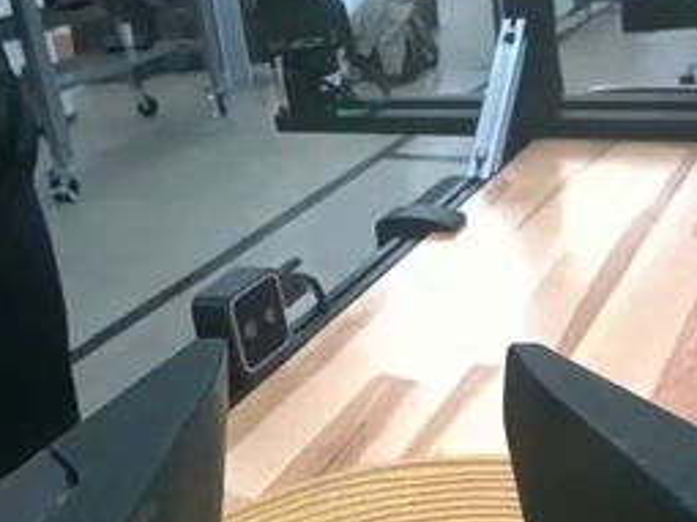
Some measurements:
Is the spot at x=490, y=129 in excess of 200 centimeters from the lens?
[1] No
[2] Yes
[1]
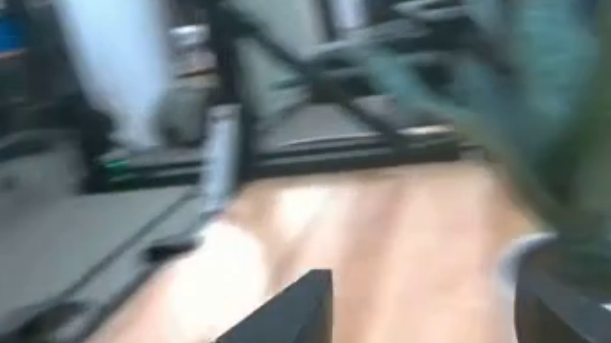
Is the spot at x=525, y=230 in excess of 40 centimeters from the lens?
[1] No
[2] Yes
[2]
